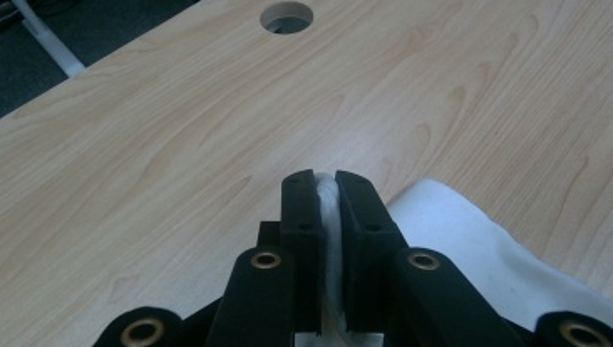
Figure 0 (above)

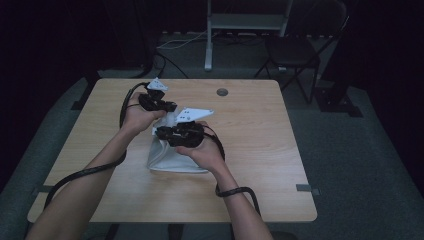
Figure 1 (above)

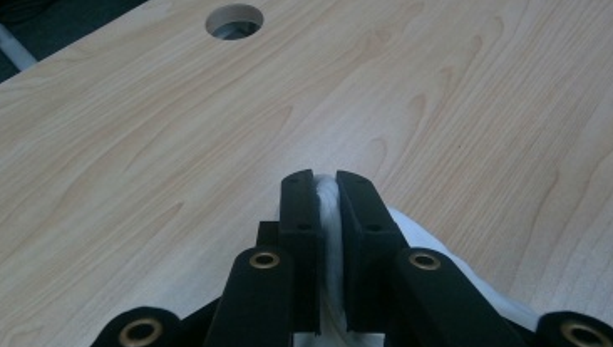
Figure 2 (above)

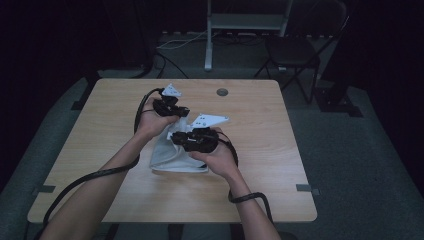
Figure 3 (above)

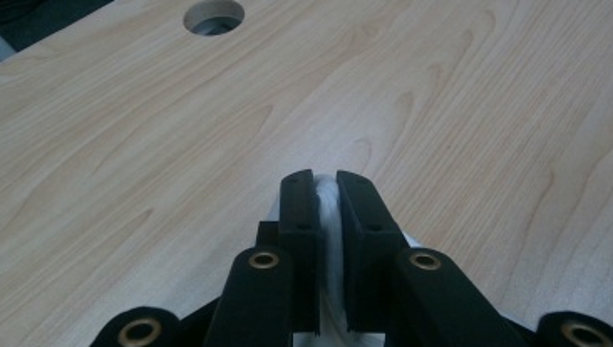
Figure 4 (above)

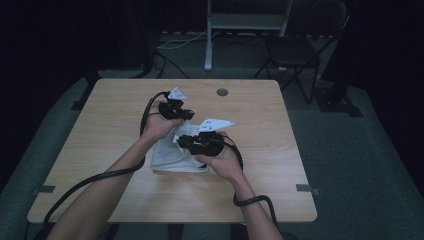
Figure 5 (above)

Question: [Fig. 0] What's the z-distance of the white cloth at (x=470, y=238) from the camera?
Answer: ~19.7 centimeters

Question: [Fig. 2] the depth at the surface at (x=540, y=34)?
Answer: ~29.2 centimeters

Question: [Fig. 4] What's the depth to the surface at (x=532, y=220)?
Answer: ~19.5 centimeters

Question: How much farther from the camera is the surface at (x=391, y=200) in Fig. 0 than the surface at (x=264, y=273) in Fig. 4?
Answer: 15.8 centimeters

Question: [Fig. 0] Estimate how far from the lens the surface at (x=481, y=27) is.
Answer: ~32.1 centimeters

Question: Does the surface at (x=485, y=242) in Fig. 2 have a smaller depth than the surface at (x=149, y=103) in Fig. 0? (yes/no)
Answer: yes

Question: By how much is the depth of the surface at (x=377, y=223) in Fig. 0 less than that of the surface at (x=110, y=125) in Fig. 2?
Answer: 16.3 centimeters

